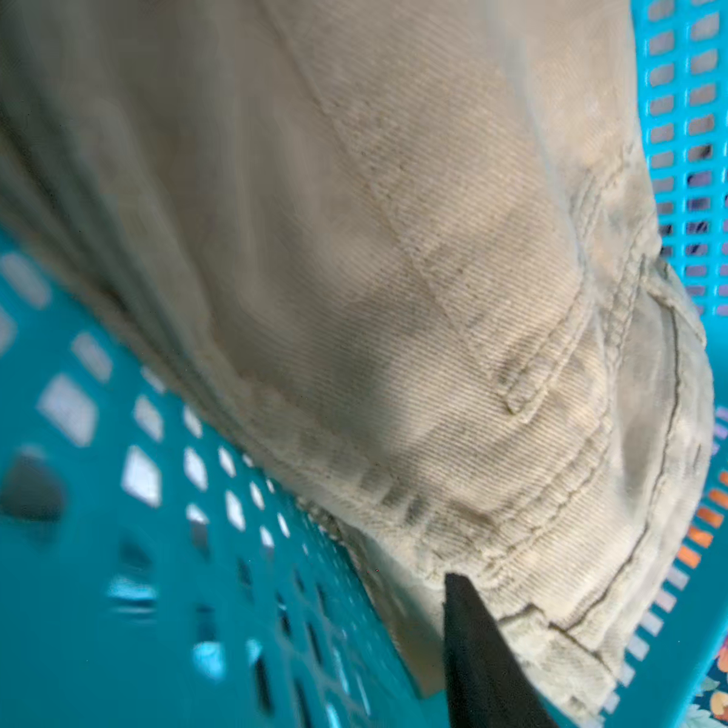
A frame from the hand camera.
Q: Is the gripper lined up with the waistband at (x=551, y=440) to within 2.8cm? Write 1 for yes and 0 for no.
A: 0
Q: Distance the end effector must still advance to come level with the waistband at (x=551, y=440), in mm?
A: 35mm.
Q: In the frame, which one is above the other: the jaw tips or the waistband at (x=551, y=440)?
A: The waistband at (x=551, y=440).
